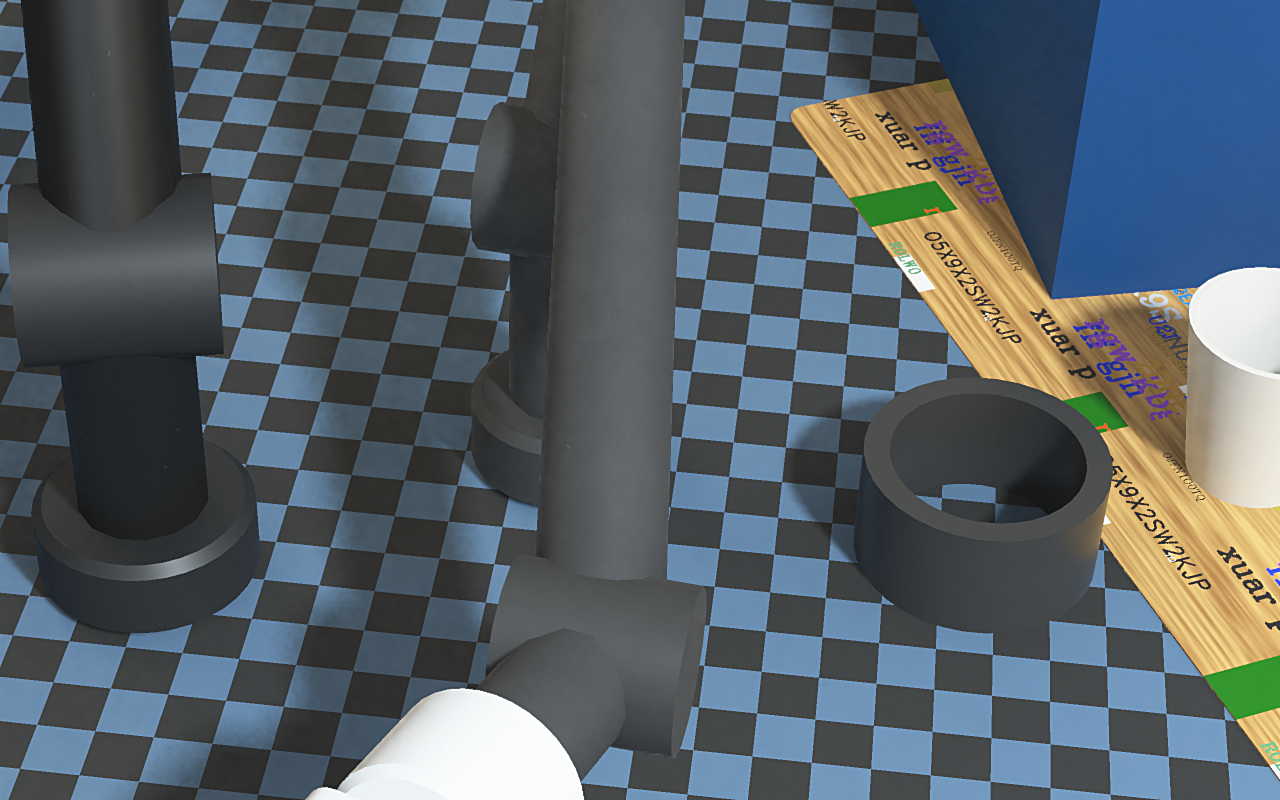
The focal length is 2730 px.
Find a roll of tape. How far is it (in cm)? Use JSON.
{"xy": [971, 555], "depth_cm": 101.9}
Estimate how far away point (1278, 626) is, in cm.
105.1
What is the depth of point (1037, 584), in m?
1.032
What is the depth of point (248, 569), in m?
1.042
